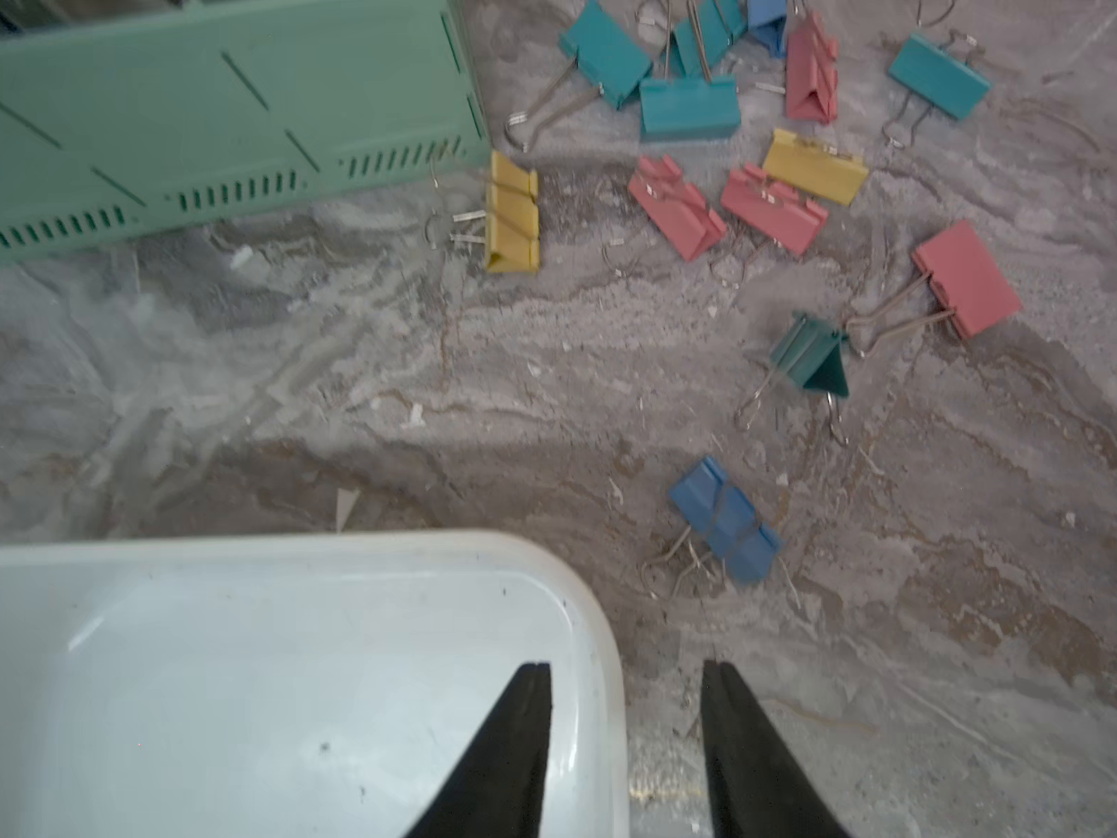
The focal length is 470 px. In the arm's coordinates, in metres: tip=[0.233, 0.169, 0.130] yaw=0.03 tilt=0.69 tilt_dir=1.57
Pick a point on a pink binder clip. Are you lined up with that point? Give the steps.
Pink binder clip: at (814, 51)
Where the gripper would land, going straight down: (625, 601)
Offset right in the picture ~ 0.100 m
Offset up in the picture ~ 0.267 m
Picture right, in the arm's axes = (cos(yaw), sin(yaw)) = (cos(0.03), sin(0.03)) = (1.000, 0.030)
Picture up, in the arm's axes = (-sin(yaw), cos(yaw)) = (-0.030, 1.000)
Move = offset right * picture right + offset up * picture up = 0.100 * (1.000, 0.030) + 0.267 * (-0.030, 1.000) = (0.092, 0.270) m
New position = tip + move = (0.233, 0.169) + (0.092, 0.270) = (0.325, 0.439) m
Length of the move = sqrt(0.092**2 + 0.270**2) = 0.285 m
Lined up (within 0.02 m)? 0.285 >= 0.02, so no
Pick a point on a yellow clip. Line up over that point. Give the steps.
Yellow clip: at (805, 163)
Where the gripper would land, going straight down: (625, 601)
Offset right in the picture ~ 0.092 m
Offset up in the picture ~ 0.205 m
Picture right, in the arm's axes = (cos(yaw), sin(yaw)) = (cos(0.03), sin(0.03)) = (1.000, 0.030)
Picture up, in the arm's axes = (-sin(yaw), cos(yaw)) = (-0.030, 1.000)
Move = offset right * picture right + offset up * picture up = 0.092 * (1.000, 0.030) + 0.205 * (-0.030, 1.000) = (0.086, 0.208) m
New position = tip + move = (0.233, 0.169) + (0.086, 0.208) = (0.319, 0.377) m
Length of the move = sqrt(0.086**2 + 0.208**2) = 0.225 m
Lined up to begin with (within 0.02 m)? 0.225 >= 0.02, so no
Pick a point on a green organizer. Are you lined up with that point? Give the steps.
Green organizer: at (222, 110)
Where the gripper would land, going straight down: (625, 601)
Offset right in the picture ~ -0.167 m
Offset up in the picture ~ 0.183 m
Picture right, in the arm's axes = (cos(yaw), sin(yaw)) = (cos(0.03), sin(0.03)) = (1.000, 0.030)
Picture up, in the arm's axes = (-sin(yaw), cos(yaw)) = (-0.030, 1.000)
Move = offset right * picture right + offset up * picture up = -0.167 * (1.000, 0.030) + 0.183 * (-0.030, 1.000) = (-0.172, 0.178) m
New position = tip + move = (0.233, 0.169) + (-0.172, 0.178) = (0.061, 0.347) m
Length of the move = sqrt((-0.172)**2 + 0.178**2) = 0.248 m
Lined up (within 0.02 m)? 0.248 >= 0.02, so no
